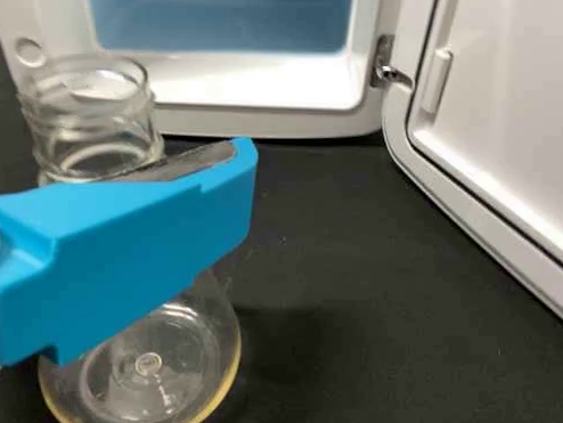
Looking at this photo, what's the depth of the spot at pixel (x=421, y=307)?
approx. 249 mm
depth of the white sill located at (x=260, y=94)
approx. 362 mm
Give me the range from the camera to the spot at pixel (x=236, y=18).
approx. 463 mm
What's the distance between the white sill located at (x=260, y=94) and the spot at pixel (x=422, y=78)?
approx. 120 mm
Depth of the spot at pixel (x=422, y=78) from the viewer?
approx. 290 mm
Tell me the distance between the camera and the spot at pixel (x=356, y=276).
approx. 263 mm
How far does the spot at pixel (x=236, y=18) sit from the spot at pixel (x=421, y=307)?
approx. 331 mm
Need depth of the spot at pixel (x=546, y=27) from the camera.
approx. 221 mm
